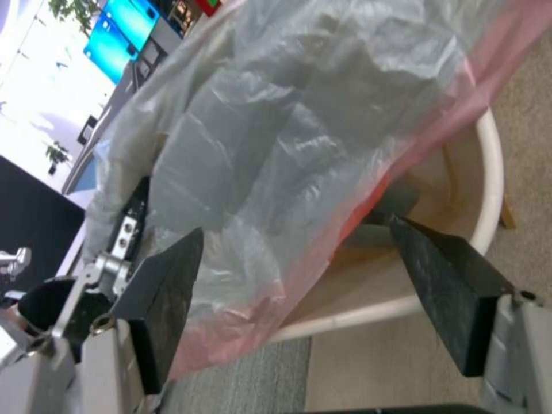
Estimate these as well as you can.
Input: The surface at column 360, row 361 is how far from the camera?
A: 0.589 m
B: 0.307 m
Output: A
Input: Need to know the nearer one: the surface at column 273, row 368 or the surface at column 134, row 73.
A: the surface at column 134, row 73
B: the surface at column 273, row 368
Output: B
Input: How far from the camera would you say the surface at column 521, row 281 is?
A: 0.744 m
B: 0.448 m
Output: B
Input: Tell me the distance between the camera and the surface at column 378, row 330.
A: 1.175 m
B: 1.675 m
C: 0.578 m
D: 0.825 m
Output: C
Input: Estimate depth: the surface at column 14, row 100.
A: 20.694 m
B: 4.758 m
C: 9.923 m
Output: B
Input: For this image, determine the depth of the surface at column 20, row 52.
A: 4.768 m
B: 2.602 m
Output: A
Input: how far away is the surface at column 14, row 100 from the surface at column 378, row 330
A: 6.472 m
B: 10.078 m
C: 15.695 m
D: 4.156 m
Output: A
